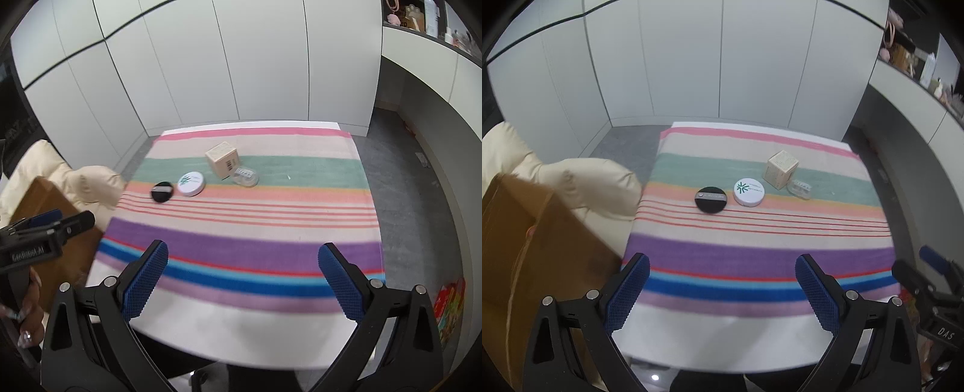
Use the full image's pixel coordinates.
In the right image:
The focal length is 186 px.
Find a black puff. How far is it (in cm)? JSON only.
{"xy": [710, 204], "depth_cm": 31.7}
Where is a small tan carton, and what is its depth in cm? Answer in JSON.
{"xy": [780, 169], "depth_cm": 31.7}
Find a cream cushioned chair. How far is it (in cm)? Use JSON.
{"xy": [581, 187], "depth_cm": 30.3}
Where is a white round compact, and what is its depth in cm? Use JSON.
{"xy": [749, 192], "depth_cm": 32.7}
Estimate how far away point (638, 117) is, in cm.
118.1
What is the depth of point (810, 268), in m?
0.092
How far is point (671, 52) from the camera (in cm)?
77.1
